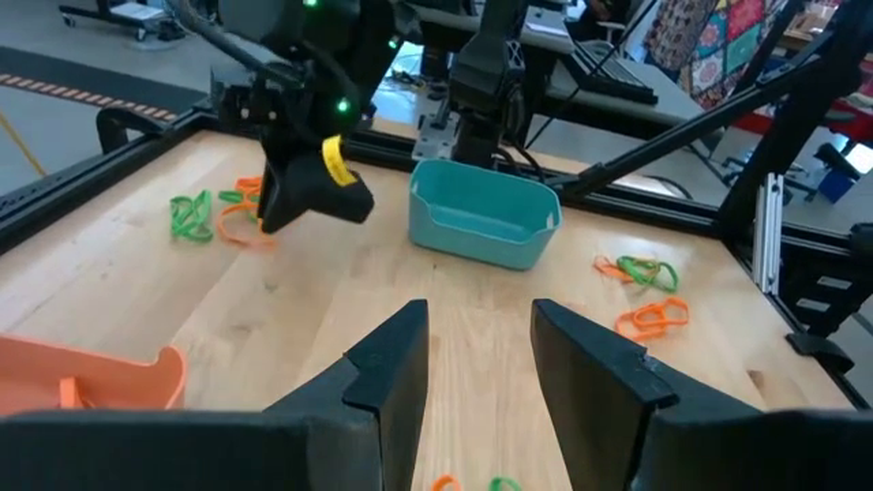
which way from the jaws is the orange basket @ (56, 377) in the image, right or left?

Left.

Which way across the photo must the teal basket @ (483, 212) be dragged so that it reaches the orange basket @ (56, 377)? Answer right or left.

Left.

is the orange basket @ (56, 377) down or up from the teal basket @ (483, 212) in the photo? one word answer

Down.

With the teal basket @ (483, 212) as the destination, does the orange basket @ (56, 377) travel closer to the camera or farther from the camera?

Farther.

